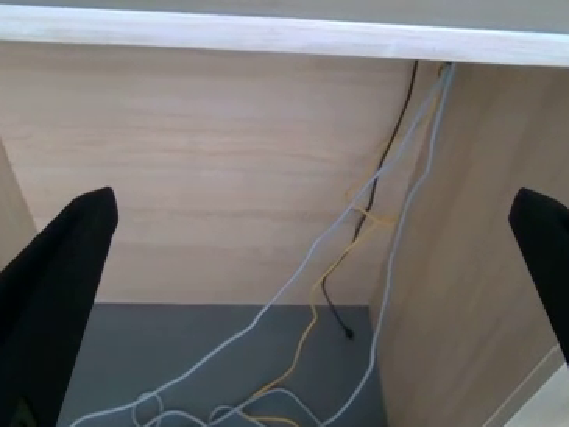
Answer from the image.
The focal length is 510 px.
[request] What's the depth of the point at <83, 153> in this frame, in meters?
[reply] 1.001 m, roughly.
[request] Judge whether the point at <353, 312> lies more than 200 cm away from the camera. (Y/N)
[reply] N.
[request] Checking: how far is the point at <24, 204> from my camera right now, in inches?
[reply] 42.1 in or so.
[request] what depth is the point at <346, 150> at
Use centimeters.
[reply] Looks like 101.2 cm.
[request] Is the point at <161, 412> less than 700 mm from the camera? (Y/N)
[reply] N.
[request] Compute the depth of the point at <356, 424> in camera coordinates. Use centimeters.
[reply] The point at <356, 424> sits about 118.1 cm away.
